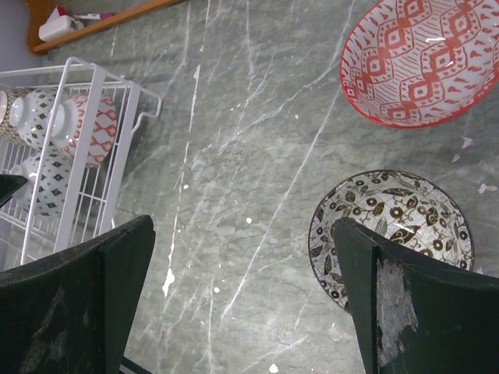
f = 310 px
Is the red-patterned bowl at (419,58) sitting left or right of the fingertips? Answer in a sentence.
Aligning the TCP with the red-patterned bowl at (419,58) requires a shift to the right.
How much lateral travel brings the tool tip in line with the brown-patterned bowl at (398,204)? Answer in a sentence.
With respect to the gripper tips, the lateral displacement of the brown-patterned bowl at (398,204) is 0.127 m to the right.
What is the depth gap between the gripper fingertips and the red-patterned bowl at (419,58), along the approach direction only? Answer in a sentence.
Along the gripper's pointing direction, the red-patterned bowl at (419,58) lies ahead of the fingertips by 0.183 m.
